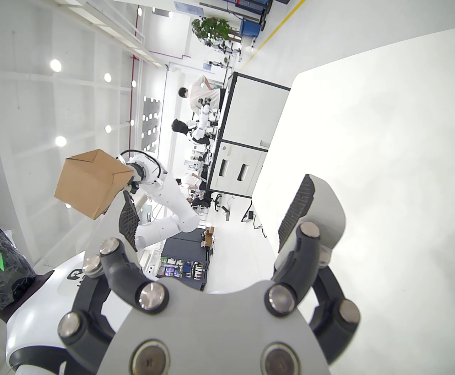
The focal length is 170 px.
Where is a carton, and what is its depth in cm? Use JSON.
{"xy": [90, 183], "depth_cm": 26.6}
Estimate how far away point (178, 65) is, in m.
6.315
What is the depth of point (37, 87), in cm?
284.8
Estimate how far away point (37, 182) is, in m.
3.170
